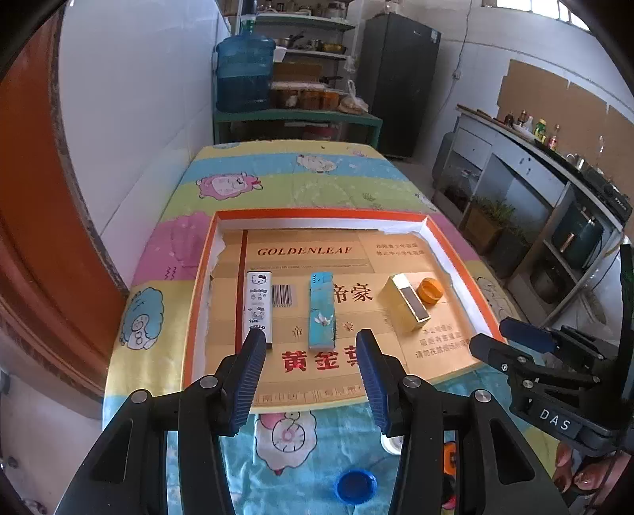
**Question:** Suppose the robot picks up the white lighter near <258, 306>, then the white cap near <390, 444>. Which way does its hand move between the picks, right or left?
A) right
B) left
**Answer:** A) right

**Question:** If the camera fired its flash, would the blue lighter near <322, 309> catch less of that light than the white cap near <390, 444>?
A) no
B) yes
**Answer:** B) yes

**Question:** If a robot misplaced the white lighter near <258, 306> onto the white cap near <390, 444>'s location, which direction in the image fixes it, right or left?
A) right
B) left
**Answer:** B) left

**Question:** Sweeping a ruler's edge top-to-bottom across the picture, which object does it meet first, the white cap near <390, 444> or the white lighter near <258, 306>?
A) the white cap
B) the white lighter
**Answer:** B) the white lighter

